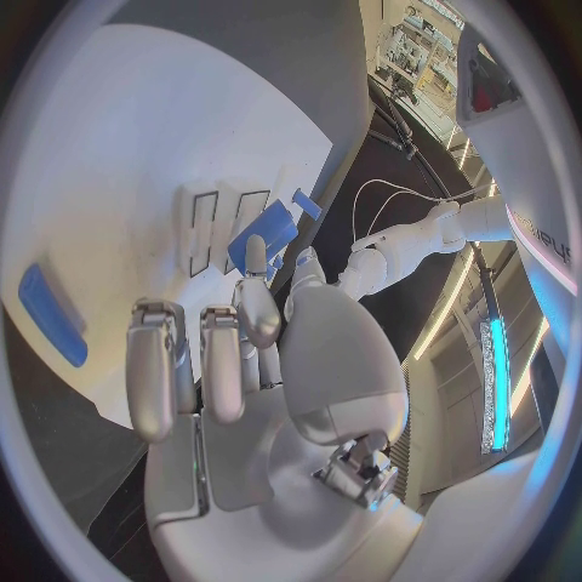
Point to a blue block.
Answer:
[263,233]

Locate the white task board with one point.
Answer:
(146, 135)

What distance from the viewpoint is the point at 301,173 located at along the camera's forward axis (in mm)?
207

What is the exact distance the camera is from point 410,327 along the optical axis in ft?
2.853

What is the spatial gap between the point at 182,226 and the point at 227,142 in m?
0.052

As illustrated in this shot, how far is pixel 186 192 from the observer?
0.082 m

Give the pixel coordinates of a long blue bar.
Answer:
[51, 315]

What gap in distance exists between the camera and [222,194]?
3.98 inches

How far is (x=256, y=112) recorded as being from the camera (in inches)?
3.45

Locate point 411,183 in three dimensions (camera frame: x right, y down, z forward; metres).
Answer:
(0.490, -0.331, 0.474)

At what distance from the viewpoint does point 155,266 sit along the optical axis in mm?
88

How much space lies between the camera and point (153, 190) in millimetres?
62

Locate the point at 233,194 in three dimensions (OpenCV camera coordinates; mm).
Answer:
(-39, -58, 112)

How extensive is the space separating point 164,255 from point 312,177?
24.6cm

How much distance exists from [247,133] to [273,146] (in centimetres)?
3.8

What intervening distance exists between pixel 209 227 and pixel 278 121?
92mm

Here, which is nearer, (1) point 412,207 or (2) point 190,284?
(2) point 190,284

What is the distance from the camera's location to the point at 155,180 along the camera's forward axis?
0.197 ft

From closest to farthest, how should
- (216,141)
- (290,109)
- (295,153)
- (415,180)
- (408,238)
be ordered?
1. (216,141)
2. (290,109)
3. (295,153)
4. (408,238)
5. (415,180)

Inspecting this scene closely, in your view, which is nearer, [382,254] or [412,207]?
[382,254]
